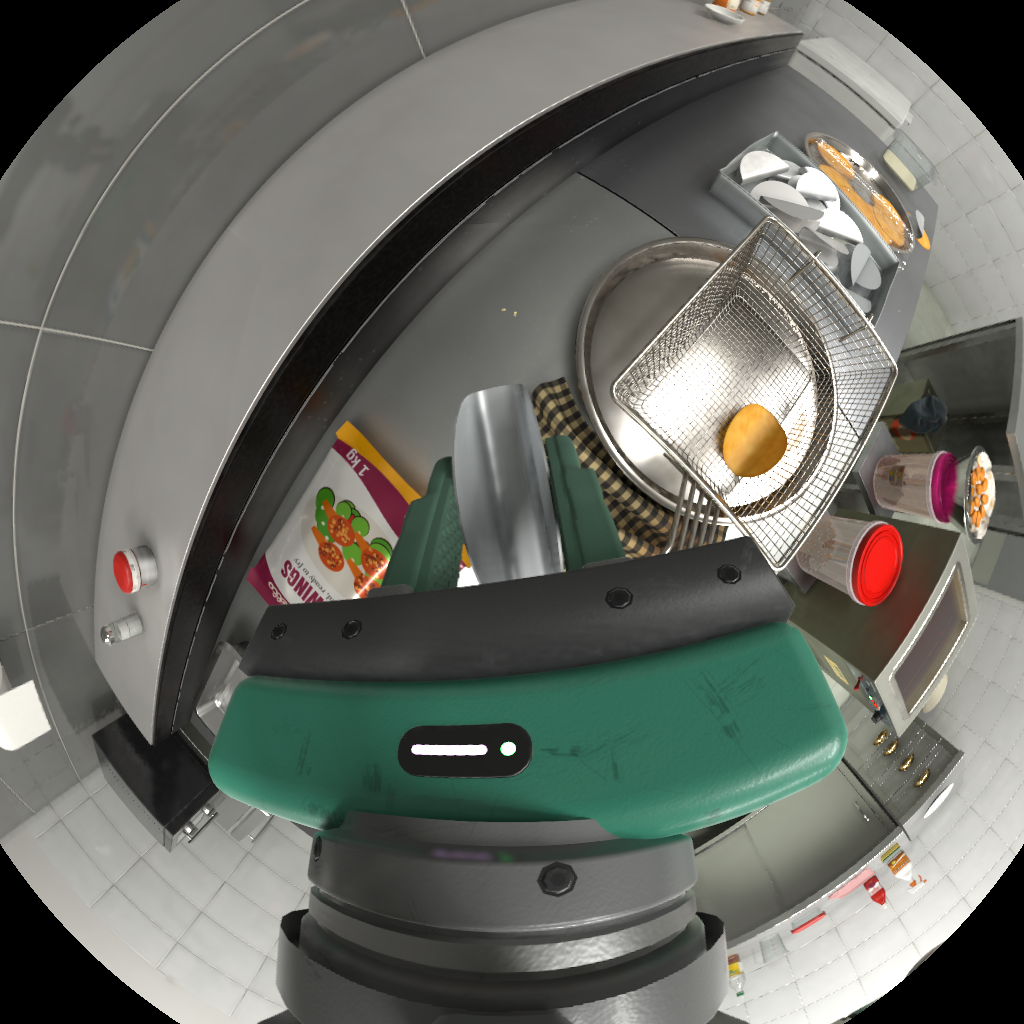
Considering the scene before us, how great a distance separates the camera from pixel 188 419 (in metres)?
0.318

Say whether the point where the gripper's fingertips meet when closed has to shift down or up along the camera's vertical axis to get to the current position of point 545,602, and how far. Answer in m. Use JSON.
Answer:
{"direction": "down", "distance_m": 0.034}

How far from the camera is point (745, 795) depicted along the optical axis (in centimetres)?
2.9

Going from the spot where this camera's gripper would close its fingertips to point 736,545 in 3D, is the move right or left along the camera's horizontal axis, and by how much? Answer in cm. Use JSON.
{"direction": "right", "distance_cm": 4.5}

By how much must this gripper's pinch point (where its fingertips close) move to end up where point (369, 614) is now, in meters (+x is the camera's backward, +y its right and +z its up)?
(0.084, -0.026, -0.039)

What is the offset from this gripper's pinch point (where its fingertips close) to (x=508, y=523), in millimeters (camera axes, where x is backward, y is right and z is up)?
(-21, 1, -24)

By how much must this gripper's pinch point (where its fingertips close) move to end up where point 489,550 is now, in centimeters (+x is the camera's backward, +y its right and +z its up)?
(-0.3, -0.7, -3.5)

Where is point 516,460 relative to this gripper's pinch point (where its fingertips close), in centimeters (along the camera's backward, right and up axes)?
(-1.7, 0.4, 0.5)

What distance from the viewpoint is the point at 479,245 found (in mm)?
398

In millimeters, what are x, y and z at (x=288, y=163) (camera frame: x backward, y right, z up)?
(-266, -301, 469)

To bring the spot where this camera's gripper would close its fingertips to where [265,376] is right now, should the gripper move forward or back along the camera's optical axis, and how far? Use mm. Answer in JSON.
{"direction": "forward", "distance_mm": 149}

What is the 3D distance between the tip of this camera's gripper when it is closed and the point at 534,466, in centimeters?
1.8

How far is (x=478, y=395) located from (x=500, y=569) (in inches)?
3.20

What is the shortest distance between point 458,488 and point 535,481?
0.153 ft

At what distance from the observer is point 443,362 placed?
432 mm

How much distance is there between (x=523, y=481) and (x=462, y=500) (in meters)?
0.044

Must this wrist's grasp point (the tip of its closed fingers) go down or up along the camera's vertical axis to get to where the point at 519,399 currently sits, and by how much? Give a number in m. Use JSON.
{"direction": "up", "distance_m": 0.033}

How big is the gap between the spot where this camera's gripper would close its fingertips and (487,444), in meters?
0.022

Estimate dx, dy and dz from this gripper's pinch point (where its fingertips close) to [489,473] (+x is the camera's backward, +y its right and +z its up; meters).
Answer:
(-0.017, -0.008, -0.001)

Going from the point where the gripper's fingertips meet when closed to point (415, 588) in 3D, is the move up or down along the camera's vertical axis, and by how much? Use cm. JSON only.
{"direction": "down", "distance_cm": 3.8}
